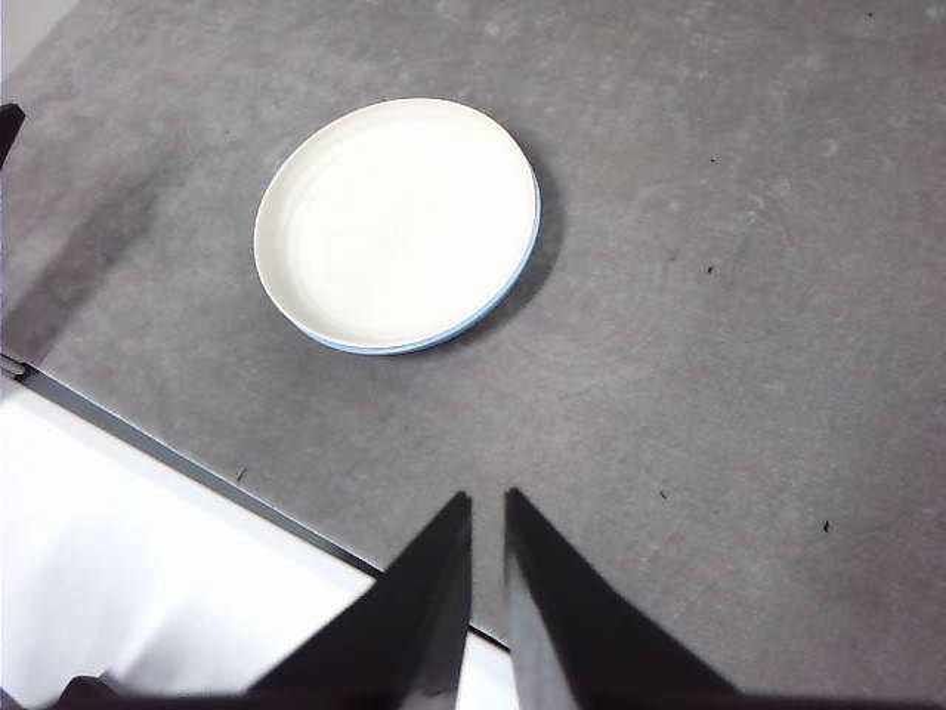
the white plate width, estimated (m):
0.200
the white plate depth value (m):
0.491
